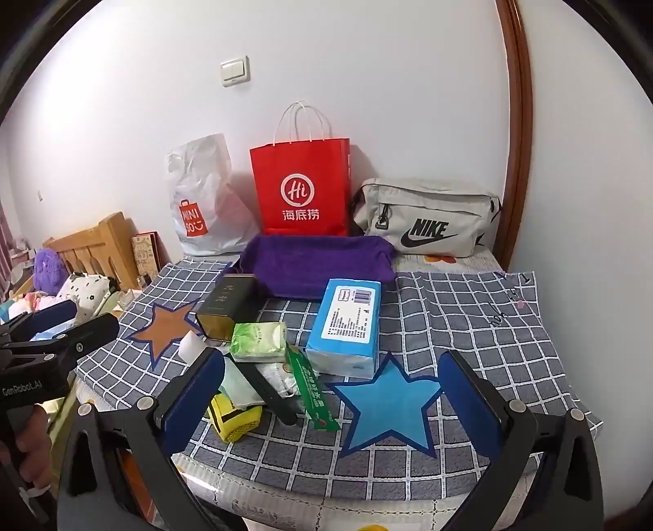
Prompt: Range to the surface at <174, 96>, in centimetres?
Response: 53.9 centimetres

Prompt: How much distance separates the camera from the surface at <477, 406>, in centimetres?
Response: 6.9 centimetres

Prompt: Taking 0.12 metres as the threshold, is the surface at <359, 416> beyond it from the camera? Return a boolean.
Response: True

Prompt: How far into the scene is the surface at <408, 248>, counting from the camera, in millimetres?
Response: 592 millimetres

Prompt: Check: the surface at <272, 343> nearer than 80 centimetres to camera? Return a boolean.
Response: True

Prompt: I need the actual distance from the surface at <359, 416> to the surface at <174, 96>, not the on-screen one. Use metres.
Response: 0.978 metres

